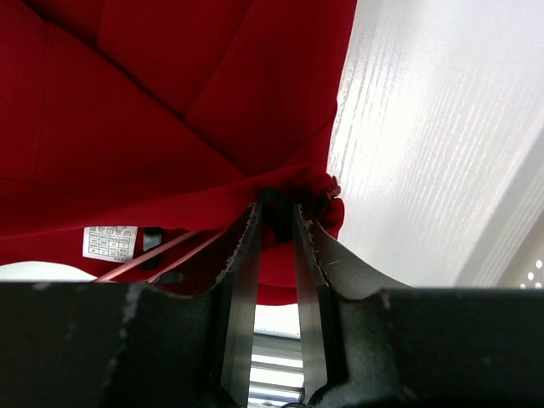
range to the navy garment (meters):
no navy garment in view
